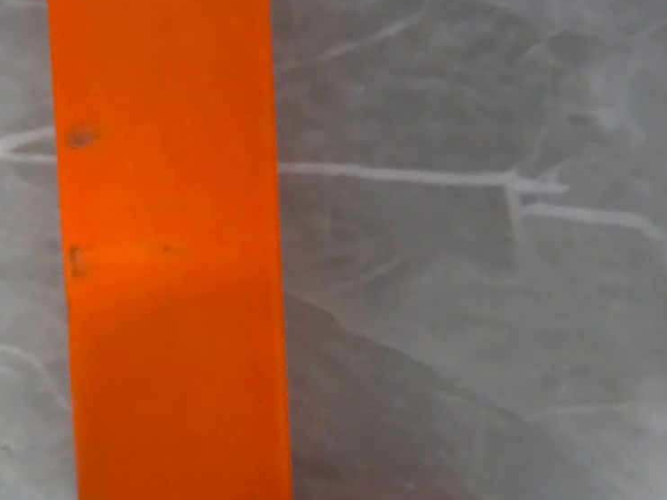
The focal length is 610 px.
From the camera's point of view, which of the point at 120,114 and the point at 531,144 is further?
the point at 531,144

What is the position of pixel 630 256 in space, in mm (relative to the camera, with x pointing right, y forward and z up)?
(45, 100, -1)

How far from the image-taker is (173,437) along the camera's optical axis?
3.08 inches

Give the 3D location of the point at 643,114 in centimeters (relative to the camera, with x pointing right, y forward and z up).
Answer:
(4.7, 10.0, 1.9)

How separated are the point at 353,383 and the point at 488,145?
0.131 ft

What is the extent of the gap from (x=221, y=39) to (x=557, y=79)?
5.2cm

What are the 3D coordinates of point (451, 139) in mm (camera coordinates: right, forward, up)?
(17, 97, 16)

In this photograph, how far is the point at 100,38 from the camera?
77mm

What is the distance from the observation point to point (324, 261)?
3.72 inches

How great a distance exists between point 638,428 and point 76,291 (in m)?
0.087

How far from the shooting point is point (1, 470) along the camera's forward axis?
0.293 ft

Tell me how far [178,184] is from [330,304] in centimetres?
3.0

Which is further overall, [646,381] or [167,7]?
[646,381]

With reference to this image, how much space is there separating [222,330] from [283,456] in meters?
0.018

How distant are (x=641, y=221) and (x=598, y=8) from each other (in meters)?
0.031

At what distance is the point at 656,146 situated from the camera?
0.100 m

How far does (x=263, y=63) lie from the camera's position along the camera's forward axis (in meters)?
0.079

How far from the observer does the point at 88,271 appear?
0.076 m

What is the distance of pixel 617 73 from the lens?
0.326 ft

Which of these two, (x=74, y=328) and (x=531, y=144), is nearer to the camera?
(x=74, y=328)

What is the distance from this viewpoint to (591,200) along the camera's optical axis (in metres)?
0.099
